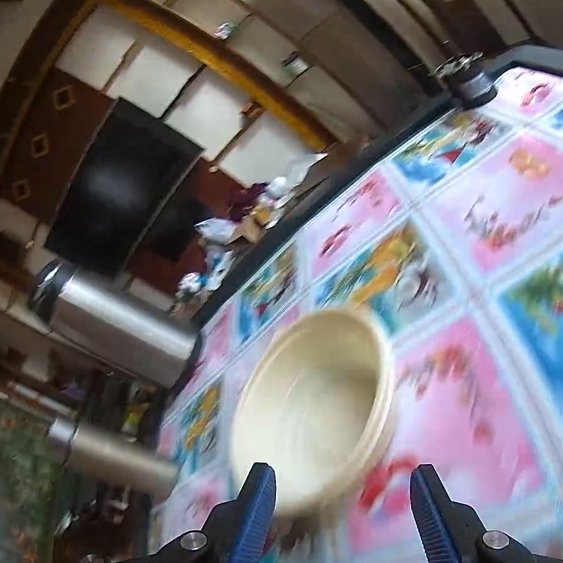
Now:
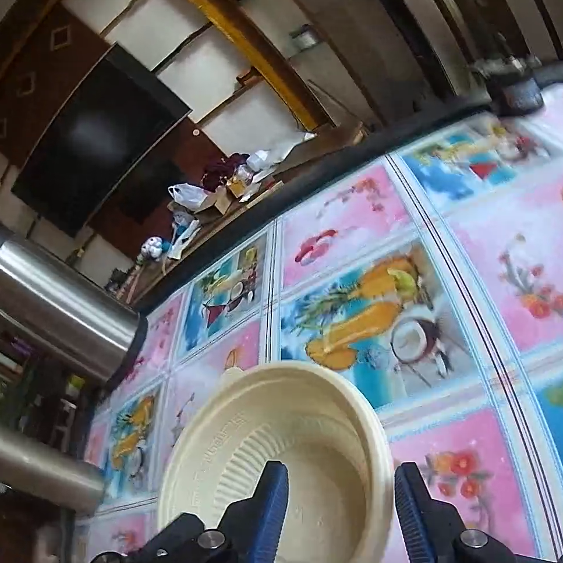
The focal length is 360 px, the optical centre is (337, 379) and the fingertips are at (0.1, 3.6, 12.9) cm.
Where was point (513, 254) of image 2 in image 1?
[476, 211]
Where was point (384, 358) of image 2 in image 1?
[391, 303]
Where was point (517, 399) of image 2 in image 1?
[485, 304]
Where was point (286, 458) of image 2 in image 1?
[327, 389]
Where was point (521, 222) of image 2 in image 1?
[481, 187]
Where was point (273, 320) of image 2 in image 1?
[309, 301]
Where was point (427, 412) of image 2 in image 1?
[423, 329]
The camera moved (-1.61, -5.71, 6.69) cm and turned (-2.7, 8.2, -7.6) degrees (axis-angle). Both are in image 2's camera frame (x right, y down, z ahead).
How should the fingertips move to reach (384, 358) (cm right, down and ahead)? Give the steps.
In image 1: (391, 303)
Lens distortion: small
Corrected for the turn = (391, 303) rotated by (2.7, -8.2, 7.6) degrees = (350, 291)
Parallax in y = 291 - 358 = -67 px
Pixels from centre = 291 - 379 = -88 px
Depth = (focal length * move down - pixels from centre * move ahead) / parallax = (360 * (-5.71) - (-88) * 6.69) / (-67) = (-2055.6 - (-588.72)) / (-67) = -1466.88 / (-67) = 21.9 cm
Right of the camera = (x - centre x) * depth / focal length = (384 - 337) * 21.9 / 360 = 2.9 cm
Down from the camera = (y - centre y) * depth / focal length = (358 - 379) * 21.9 / 360 = -1.3 cm
From the fingertips = (right, down, depth) - fingertips = (2.9, -1.3, 21.9) - (0.1, 3.6, 12.9) = (2.8, -4.9, 9.0) cm
Between the fingers? no
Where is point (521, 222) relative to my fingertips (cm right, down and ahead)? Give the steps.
In image 1: (481, 187)
Lens distortion: noticeable, but triangulation still works here
Corrected for the turn = (481, 187) rotated by (2.7, -8.2, 7.6) degrees = (451, 192)
Parallax in x = 451 - 521 = -70 px
Pixels from centre = 451 - 337 = 114 px
Depth = (focal length * move right - pixels from centre * move ahead) / parallax = (360 * (-1.61) - 114 * 6.69) / (-70) = (-579.6 - 762.66) / (-70) = -1342.26 / (-70) = 19.2 cm
Right of the camera ~ 11.8 cm
Down from the camera ~ -10.1 cm
From the fingertips = (right, down, depth) - fingertips = (11.8, -10.1, 19.2) - (0.1, 3.6, 12.9) = (11.7, -13.7, 6.3) cm
Between the fingers? no
